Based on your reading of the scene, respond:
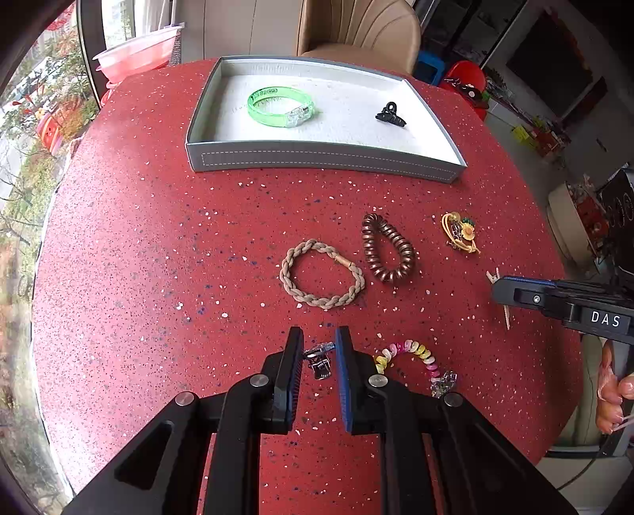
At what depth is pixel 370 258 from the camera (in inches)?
7.28

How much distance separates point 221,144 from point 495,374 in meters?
0.330

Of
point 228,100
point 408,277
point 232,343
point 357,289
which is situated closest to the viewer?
point 232,343

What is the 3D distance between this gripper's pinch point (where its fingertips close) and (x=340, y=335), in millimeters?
25

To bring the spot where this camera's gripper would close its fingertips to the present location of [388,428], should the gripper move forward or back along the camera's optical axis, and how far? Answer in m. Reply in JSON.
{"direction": "back", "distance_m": 0.075}

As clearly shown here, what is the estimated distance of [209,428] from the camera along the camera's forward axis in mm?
62

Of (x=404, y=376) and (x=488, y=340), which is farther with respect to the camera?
(x=488, y=340)

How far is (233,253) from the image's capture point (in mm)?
172

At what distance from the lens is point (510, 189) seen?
0.319m

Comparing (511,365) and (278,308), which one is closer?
(278,308)

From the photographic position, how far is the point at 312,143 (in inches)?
7.17

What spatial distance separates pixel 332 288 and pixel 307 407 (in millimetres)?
88

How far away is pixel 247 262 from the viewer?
17.1cm

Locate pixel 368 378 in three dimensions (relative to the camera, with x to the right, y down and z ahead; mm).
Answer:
(17, 38, 78)

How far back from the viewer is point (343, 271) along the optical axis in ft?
0.612

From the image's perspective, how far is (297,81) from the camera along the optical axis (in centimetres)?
27.0

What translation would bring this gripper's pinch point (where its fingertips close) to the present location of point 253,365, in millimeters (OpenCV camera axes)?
(-43, 28, 18)

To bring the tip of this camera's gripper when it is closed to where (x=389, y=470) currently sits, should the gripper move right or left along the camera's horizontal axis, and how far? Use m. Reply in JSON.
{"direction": "right", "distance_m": 0.017}

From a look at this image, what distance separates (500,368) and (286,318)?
0.737 feet

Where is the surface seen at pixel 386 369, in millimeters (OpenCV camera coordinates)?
(49, 74, 166)

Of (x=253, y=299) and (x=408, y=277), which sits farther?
(x=408, y=277)

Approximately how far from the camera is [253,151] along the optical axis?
0.180 metres

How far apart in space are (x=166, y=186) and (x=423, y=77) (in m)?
1.923

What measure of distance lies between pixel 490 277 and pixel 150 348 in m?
0.319

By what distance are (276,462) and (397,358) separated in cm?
11.8

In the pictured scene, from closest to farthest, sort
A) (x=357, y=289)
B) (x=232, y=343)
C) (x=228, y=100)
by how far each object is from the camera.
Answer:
(x=232, y=343), (x=357, y=289), (x=228, y=100)

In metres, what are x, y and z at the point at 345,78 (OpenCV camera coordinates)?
(0.039, -0.298, 0.291)
